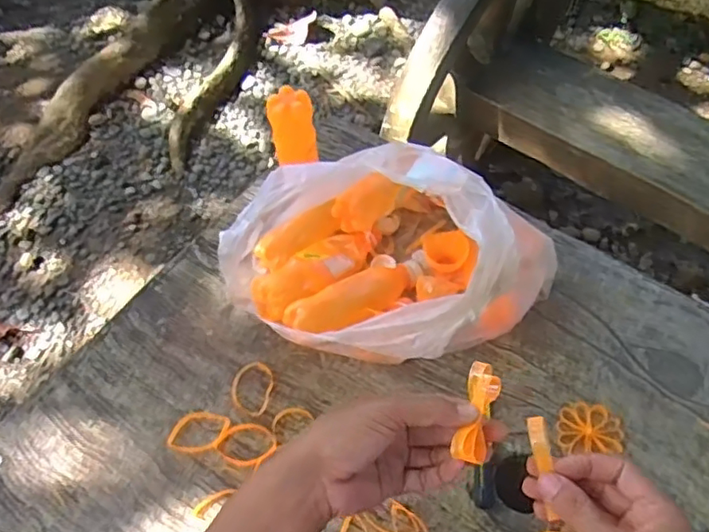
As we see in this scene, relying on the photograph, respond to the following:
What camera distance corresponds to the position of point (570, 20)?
1.883 metres

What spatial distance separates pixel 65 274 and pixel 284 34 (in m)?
1.034

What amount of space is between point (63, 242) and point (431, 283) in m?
1.290

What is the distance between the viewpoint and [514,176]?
1575 millimetres

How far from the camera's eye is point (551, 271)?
650 mm

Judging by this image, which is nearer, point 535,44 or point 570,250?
point 570,250

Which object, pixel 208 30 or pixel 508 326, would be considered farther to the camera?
pixel 208 30

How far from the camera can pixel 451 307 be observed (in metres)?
0.542

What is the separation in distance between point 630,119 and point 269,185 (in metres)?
0.859

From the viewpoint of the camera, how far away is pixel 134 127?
1.861 metres

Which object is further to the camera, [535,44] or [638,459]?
[535,44]

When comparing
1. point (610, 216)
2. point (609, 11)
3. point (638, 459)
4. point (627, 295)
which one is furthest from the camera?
point (609, 11)

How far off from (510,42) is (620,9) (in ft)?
2.499

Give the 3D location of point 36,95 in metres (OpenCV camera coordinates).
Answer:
(-0.995, -0.533, 1.969)

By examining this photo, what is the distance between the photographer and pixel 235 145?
179.0 cm

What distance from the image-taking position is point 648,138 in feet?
3.711

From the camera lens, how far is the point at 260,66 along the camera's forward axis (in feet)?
6.355

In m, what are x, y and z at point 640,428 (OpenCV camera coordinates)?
(0.294, 0.167, 0.605)

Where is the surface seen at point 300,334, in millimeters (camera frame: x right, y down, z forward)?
(-54, 69, 619)

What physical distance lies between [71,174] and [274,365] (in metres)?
1.349

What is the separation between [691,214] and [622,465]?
0.827 m

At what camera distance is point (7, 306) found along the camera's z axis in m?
1.562

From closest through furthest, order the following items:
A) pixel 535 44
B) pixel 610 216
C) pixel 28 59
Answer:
pixel 535 44
pixel 610 216
pixel 28 59
